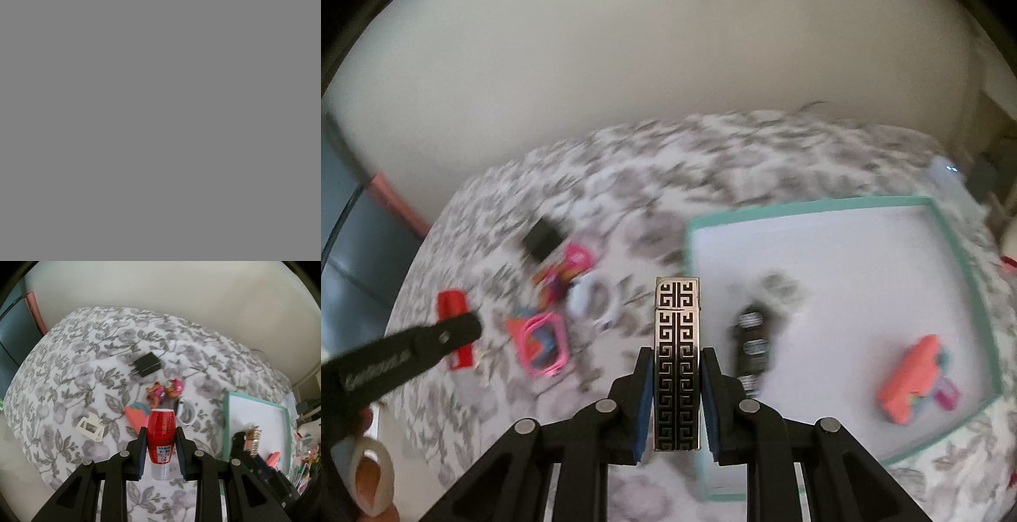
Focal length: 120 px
> Checking: how far is the red bottle at 161,434 from my camera right now? Use m. Leave out the unit.
0.103
> Need depth of point 99,372 from the camera. Use m. Leave out the unit.
0.277
> Based on this photo, what's the distance between the floral bedspread at 66,373 and the pink ball-shaped toy at 175,387? Use m. Leave out the unit.
0.305
> Given 0.16m, is the black charger plug at 147,364 nearer the camera than that? True or false?
False.
> Which of these is closer to the viewer: the coral eraser at 136,419 or the floral bedspread at 66,373?
coral eraser
> Tell me the distance between the red bottle at 161,434 and the coral eraser at 136,419. Use m. Leave out the unit.
0.128
> Could you estimate how far the pink ball-shaped toy at 175,387 is from the camera? Use m. Leave out the unit.
0.241
> What's the depth of point 91,464 in this frame? Use m. Leave out the unit.
0.065
